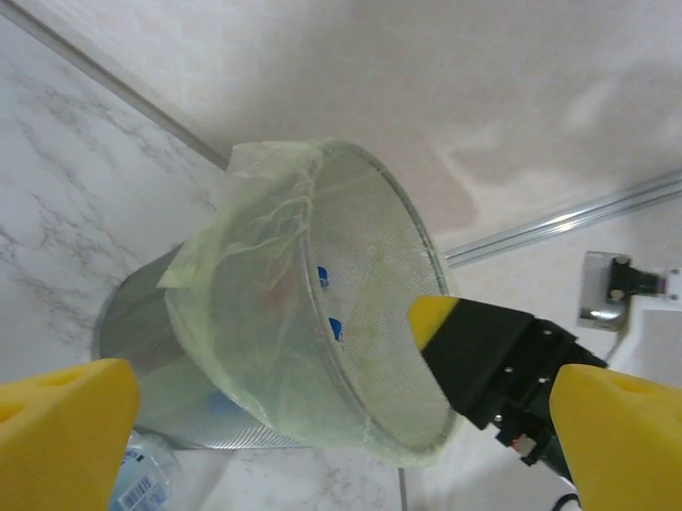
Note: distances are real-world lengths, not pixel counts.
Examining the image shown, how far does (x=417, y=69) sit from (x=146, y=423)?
51.2 centimetres

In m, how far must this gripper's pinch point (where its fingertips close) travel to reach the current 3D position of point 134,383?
0.049

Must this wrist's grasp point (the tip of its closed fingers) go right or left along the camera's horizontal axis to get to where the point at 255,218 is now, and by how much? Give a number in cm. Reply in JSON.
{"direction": "left", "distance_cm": 5.5}

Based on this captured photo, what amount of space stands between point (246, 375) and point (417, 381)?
210mm

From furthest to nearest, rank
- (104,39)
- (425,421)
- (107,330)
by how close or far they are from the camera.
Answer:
(104,39)
(107,330)
(425,421)

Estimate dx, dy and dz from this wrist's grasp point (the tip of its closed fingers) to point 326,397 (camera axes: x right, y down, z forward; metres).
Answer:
(-0.009, 0.056, 0.152)

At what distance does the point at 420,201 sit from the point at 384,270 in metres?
0.350

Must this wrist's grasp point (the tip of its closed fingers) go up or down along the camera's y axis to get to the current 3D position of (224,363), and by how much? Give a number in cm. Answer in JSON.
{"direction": "down", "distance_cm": 4.5}

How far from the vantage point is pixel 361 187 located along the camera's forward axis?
0.424m

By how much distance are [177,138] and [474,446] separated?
2.463ft

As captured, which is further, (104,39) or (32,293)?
(104,39)

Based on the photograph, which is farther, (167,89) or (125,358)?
(167,89)

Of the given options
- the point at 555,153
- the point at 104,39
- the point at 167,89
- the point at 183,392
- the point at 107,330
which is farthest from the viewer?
the point at 555,153

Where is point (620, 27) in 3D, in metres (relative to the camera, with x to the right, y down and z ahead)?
(0.336, -0.272, 0.495)

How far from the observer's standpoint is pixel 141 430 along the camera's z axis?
0.395 m

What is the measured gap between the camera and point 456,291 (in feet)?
1.515

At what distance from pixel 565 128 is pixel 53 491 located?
28.74 inches

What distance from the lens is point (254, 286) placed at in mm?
261

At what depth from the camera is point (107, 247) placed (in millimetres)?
449

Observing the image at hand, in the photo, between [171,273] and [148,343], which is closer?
[171,273]

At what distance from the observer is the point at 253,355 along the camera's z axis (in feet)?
0.875

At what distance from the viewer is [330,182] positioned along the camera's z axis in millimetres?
403

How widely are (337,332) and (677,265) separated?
0.648 meters

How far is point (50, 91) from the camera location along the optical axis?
45.1 centimetres

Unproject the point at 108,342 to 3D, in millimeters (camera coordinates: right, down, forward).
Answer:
(-218, 83, 390)

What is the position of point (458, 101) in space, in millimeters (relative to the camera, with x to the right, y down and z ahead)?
(169, -216, 589)

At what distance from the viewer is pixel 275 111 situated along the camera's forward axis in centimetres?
59.9
